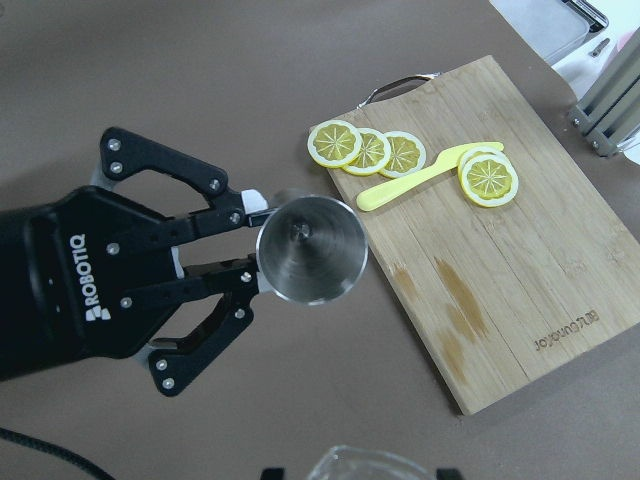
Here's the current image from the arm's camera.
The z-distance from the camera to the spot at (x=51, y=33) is 0.58 meters.
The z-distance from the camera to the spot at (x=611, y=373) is 0.43 meters.
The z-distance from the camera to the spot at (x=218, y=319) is 0.25 meters.
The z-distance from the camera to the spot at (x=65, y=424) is 0.41 meters.
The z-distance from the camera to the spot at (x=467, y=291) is 0.44 meters.
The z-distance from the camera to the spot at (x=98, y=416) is 0.41 meters.
